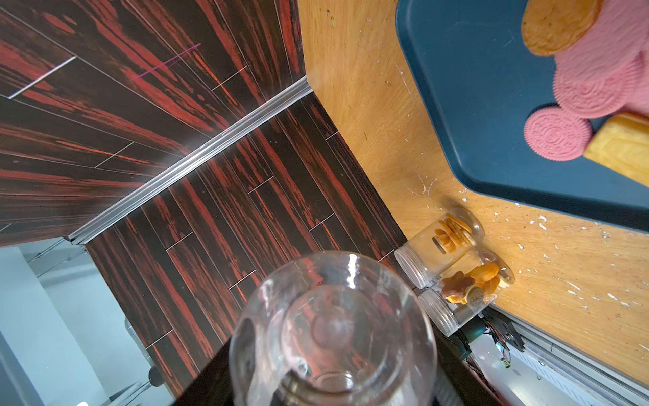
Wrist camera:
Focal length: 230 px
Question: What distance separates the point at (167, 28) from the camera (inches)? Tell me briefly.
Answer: The point at (167, 28) sits about 15.5 in away.

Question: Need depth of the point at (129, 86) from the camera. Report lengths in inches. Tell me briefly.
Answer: Close to 17.3 in.

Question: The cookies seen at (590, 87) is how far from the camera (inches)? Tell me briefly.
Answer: The camera is 5.4 in from the cookies seen at (590, 87).

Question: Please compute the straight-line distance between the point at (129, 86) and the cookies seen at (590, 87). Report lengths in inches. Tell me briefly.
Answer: roughly 25.2 in

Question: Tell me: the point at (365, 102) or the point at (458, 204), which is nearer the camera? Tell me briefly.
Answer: The point at (458, 204).

